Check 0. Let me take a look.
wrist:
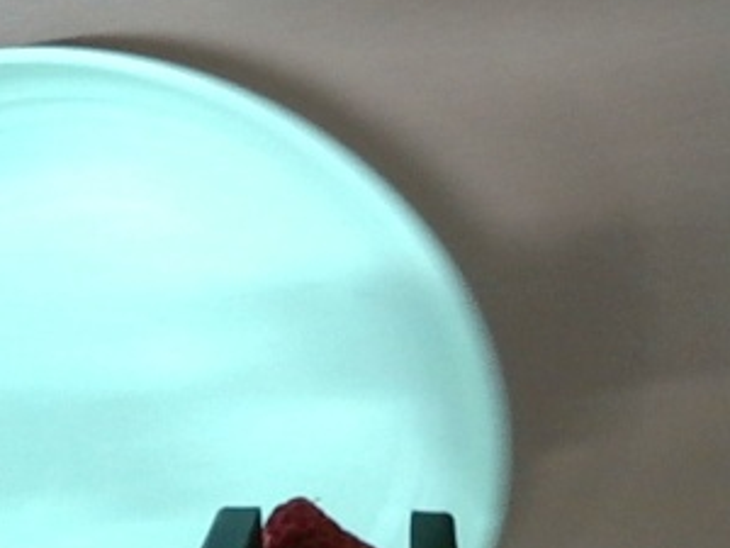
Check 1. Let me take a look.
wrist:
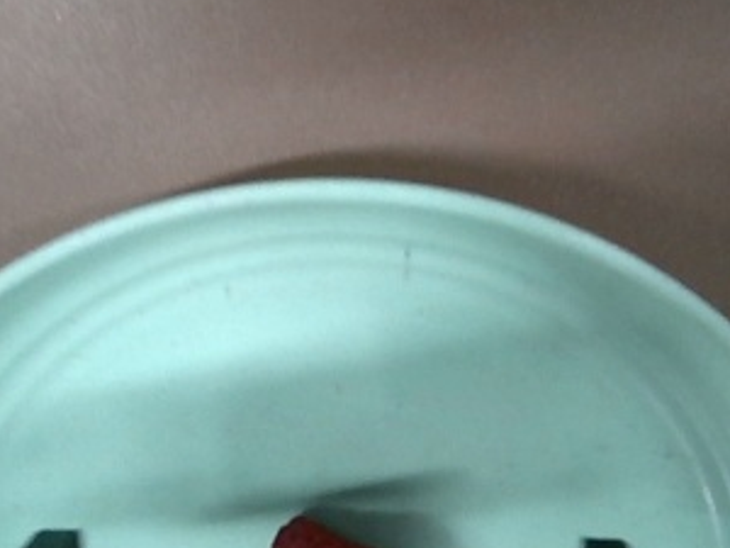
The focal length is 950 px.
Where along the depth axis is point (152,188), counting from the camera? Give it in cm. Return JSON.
{"answer_cm": 17.4}

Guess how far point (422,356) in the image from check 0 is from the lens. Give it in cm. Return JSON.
{"answer_cm": 23.0}

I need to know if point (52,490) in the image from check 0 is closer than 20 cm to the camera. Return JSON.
{"answer": false}

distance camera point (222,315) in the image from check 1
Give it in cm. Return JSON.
{"answer_cm": 17.4}

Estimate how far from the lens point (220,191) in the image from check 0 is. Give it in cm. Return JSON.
{"answer_cm": 22.2}

